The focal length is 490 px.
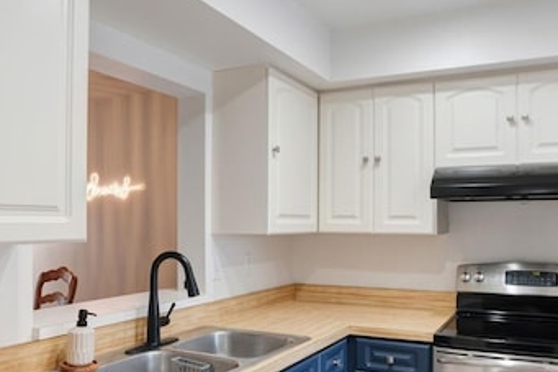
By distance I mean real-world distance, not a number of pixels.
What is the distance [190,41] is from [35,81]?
914mm

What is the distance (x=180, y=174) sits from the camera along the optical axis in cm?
255

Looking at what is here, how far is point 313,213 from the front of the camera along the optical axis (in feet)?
8.99

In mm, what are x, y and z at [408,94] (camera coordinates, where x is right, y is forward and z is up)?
(690, 2611, 480)

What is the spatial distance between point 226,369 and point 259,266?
1120 mm

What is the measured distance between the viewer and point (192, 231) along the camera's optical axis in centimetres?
250

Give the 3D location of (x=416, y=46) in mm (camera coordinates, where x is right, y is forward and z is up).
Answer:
(690, 2468, 686)

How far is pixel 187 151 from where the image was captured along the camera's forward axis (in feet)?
8.37

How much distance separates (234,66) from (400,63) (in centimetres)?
82

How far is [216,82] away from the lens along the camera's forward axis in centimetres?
254

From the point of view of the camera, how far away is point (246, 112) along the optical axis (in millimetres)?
2441

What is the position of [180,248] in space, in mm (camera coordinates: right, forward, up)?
(-489, 2532, -320)

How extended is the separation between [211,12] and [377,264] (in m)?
1.73

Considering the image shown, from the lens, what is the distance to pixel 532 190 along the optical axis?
2102 millimetres

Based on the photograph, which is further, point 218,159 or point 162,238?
point 162,238

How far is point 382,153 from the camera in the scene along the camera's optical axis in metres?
2.64

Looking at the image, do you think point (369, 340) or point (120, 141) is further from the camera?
point (120, 141)

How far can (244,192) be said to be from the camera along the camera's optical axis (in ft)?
7.90

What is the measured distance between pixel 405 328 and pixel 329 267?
0.92 metres

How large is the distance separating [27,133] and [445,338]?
1.72 meters

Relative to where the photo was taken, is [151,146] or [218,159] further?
[151,146]
